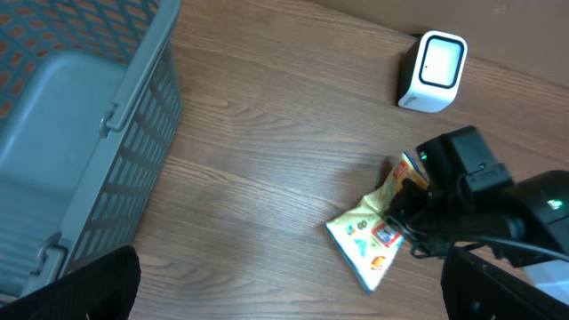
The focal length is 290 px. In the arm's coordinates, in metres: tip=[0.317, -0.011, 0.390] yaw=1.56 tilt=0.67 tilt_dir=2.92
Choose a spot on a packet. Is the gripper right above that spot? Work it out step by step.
Packet: at (368, 241)
Going straight down, the gripper lands at: (244, 226)
Error right in the picture ≈ 0.202 m
Error up in the picture ≈ -0.021 m
Picture right, in the arm's axes = (cos(yaw), sin(yaw)) = (cos(1.56), sin(1.56)) = (0.011, 1.000)
Picture up, in the arm's axes = (-sin(yaw), cos(yaw)) = (-1.000, 0.011)
Move = error right × picture right + error up × picture up = 0.202 × (0.011, 1.000) + (-0.021) × (-1.000, 0.011) = (0.023, 0.202) m
New position = tip + move = (0.317, -0.011) + (0.023, 0.202) = (0.340, 0.191) m
Length of the move = √(0.023² + 0.202²) = 0.203 m
Lined up (within 0.02 m)? 0.203 ≥ 0.02, so no
